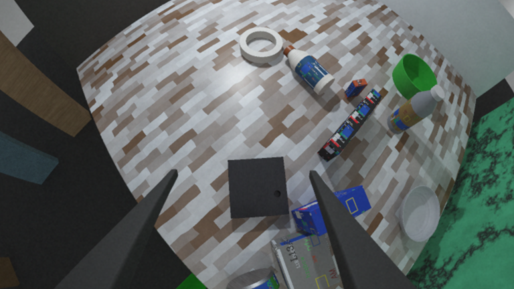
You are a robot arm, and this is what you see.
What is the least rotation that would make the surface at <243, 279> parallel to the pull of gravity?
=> around 0 degrees
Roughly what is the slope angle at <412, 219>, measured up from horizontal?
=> around 0 degrees
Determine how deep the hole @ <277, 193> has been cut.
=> around 19mm
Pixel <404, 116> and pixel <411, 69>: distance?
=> around 257mm
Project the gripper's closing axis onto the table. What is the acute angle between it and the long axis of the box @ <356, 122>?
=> around 44 degrees
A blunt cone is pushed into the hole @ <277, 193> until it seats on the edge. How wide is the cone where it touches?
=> around 13mm
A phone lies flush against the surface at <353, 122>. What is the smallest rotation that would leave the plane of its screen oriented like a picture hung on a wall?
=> around 90 degrees
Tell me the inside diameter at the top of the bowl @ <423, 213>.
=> around 122mm
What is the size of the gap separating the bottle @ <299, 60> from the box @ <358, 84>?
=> around 35mm
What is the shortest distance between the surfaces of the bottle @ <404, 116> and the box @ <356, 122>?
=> around 56mm
